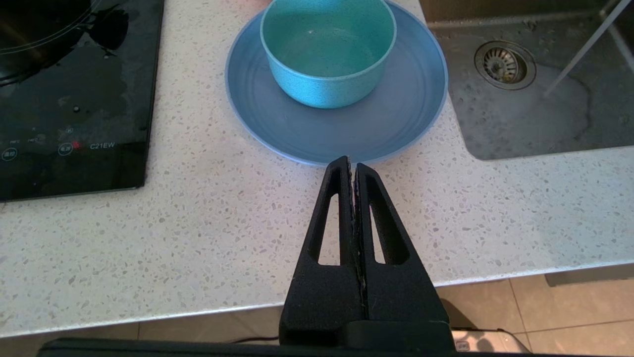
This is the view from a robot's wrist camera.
Query: Depth to the spot at pixel (471,247), please.
Result: ~26.4 cm.
Query: Distance of the blue plate located at (346,134) from the lens?
Result: ~29.5 cm.
Query: Answer this for the image: the spot at pixel (487,253) closer to the camera than the spot at pixel (73,71)? Return a boolean.
Result: True
Query: Camera-to-spot at pixel (415,93) range?
Result: ~30.0 cm.
Query: What's the camera's distance to the spot at pixel (43,242)?
Result: ~26.6 cm.
Query: The spot at pixel (70,120) — depth?
Result: ~29.9 cm.
